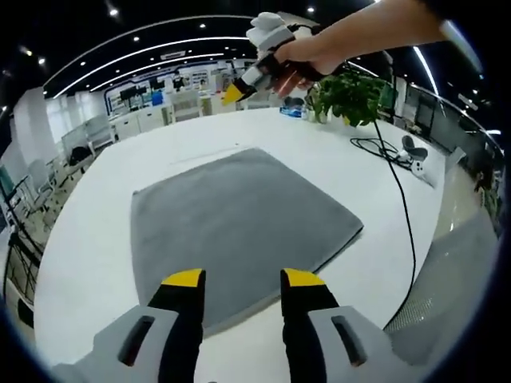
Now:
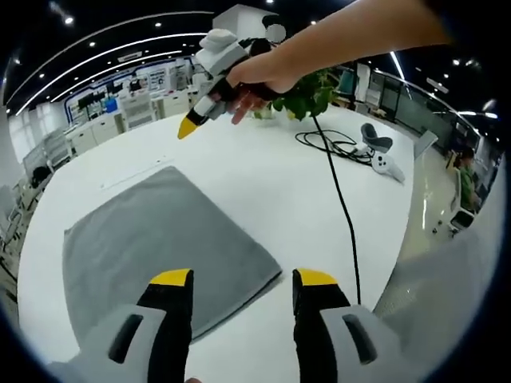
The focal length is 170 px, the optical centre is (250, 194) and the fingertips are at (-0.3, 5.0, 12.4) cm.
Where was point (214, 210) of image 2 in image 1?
[302, 181]
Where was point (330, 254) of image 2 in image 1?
[388, 224]
